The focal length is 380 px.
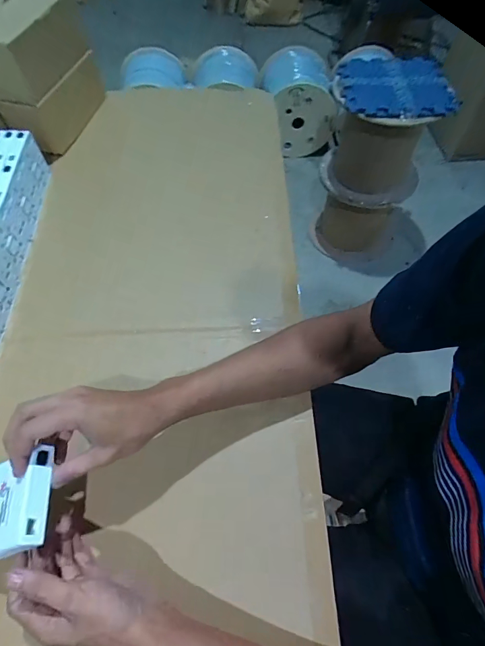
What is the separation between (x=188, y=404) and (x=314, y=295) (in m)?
1.082

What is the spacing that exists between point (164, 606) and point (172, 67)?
1900mm

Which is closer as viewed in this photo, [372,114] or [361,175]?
[372,114]

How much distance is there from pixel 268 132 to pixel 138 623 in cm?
100.5

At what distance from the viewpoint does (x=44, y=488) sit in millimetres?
350

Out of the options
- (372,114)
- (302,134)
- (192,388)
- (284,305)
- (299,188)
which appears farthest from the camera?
(302,134)

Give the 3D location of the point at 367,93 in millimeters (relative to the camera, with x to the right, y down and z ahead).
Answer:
(365, -673, 1105)

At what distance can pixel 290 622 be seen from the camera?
1.207ft

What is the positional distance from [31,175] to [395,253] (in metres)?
1.361

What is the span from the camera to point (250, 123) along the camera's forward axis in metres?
0.913

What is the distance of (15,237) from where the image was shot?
23.55 inches

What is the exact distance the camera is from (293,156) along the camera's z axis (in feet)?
6.337

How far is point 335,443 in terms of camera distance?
0.546 metres

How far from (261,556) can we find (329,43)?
2.548 m

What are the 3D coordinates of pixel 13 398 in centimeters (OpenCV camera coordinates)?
(-29.5, 9.8, 48.8)

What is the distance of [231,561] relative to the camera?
40.1 centimetres

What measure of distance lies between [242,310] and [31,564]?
0.375m

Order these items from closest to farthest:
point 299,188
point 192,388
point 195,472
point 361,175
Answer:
point 192,388, point 195,472, point 361,175, point 299,188

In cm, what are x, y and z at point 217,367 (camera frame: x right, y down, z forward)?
(-2.8, 4.9, 41.2)

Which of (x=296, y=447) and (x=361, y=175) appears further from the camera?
(x=361, y=175)

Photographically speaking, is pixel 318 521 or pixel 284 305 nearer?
pixel 318 521

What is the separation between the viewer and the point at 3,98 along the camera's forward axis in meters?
0.686

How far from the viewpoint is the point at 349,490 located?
51.7cm
